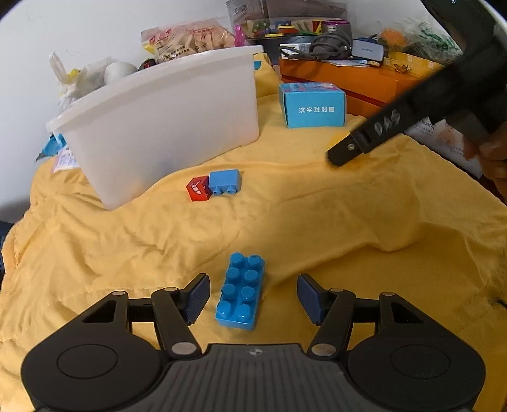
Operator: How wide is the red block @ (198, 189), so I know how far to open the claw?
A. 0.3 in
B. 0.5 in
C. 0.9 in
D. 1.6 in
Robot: C
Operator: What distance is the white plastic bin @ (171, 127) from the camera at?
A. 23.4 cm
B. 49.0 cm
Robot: A
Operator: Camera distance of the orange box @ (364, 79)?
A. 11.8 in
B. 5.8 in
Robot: A
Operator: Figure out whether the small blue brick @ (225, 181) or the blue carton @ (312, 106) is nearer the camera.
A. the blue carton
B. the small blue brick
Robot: B
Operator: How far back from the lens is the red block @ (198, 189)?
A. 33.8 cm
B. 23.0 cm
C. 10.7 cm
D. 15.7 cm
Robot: B
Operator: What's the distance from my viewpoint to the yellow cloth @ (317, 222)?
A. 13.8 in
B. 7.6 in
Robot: B
